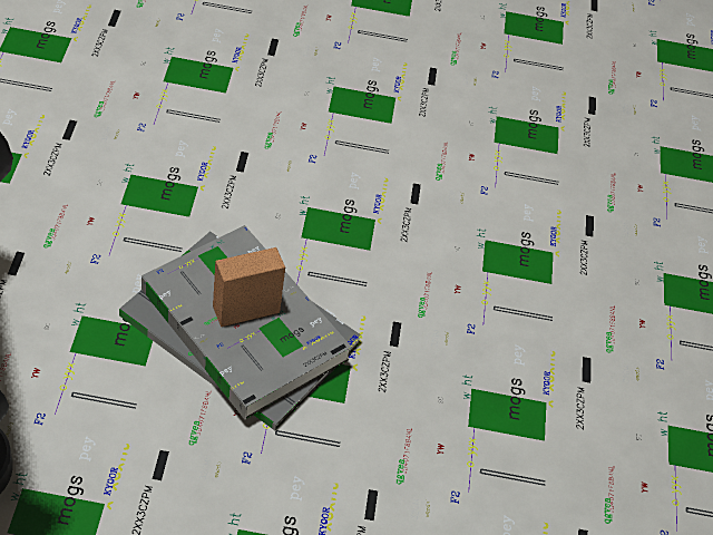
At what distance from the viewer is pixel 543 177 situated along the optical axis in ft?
5.75

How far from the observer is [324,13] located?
191.3cm

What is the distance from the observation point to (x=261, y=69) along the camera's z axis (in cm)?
181.8

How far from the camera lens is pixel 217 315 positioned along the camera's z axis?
4.833 ft

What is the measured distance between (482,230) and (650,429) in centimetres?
34.8

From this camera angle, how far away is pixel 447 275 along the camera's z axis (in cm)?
161.9

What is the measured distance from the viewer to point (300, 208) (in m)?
1.66

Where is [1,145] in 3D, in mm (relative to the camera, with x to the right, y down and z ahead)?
(-275, -95, 963)

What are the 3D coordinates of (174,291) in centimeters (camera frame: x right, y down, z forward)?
(-21.9, 2.9, 149.5)

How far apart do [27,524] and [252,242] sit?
0.44m

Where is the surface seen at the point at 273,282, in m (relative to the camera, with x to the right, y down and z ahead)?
(-0.096, 0.017, 1.441)

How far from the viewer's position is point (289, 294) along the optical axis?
1.51 meters

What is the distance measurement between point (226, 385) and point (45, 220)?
0.36 m

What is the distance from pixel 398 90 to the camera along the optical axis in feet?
5.99

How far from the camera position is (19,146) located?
1.67 metres
